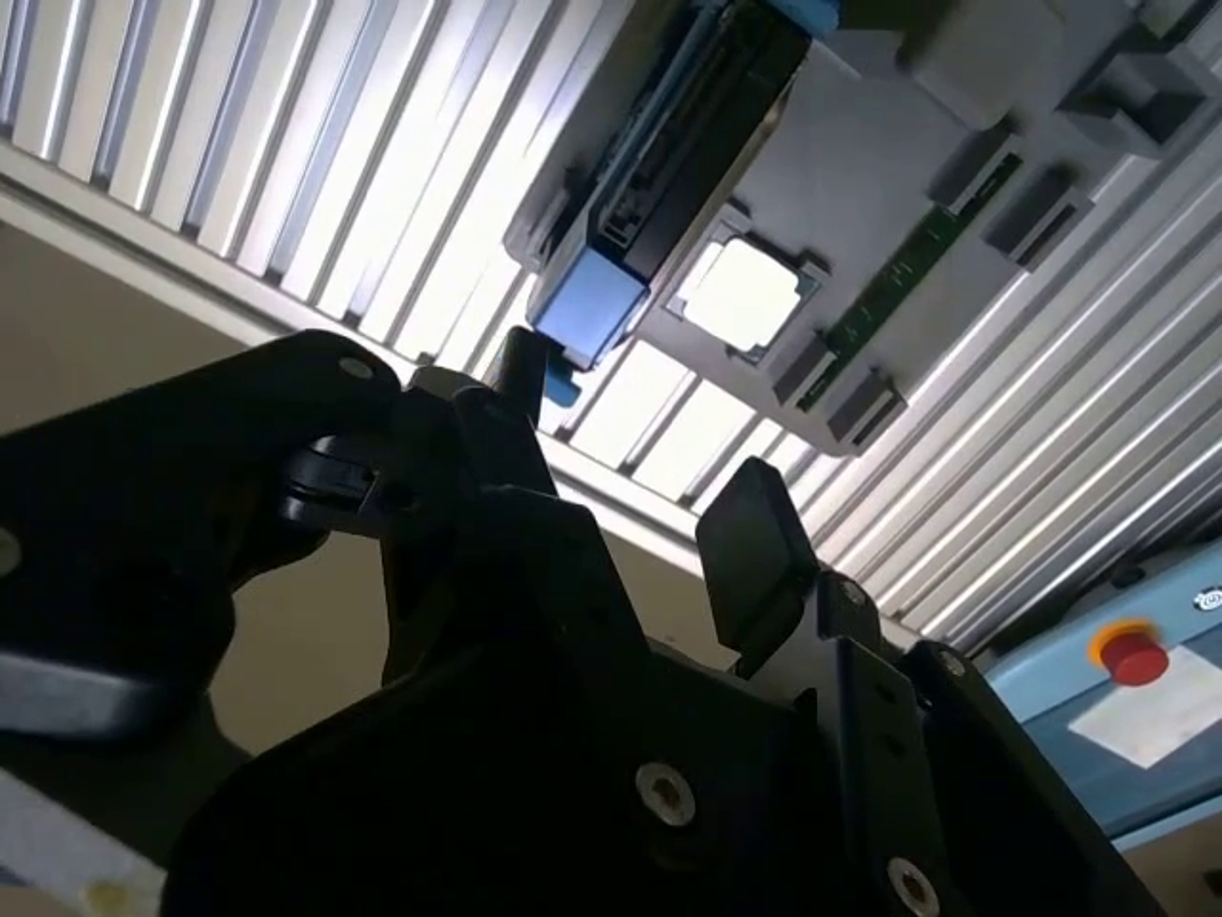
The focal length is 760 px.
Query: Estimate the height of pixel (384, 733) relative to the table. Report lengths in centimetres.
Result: 30.4 centimetres
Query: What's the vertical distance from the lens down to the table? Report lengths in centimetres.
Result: 34.8 centimetres
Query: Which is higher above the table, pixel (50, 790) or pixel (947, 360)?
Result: pixel (50, 790)
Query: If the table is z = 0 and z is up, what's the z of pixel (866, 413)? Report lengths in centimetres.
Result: 3.0 centimetres
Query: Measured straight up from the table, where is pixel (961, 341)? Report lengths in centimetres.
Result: 0.0 centimetres
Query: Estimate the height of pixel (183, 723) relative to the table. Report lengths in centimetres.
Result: 30.5 centimetres
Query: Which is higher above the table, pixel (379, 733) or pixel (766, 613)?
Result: pixel (379, 733)
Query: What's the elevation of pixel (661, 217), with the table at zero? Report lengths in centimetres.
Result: 15.4 centimetres
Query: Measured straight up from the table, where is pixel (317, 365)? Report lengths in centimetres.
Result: 25.6 centimetres
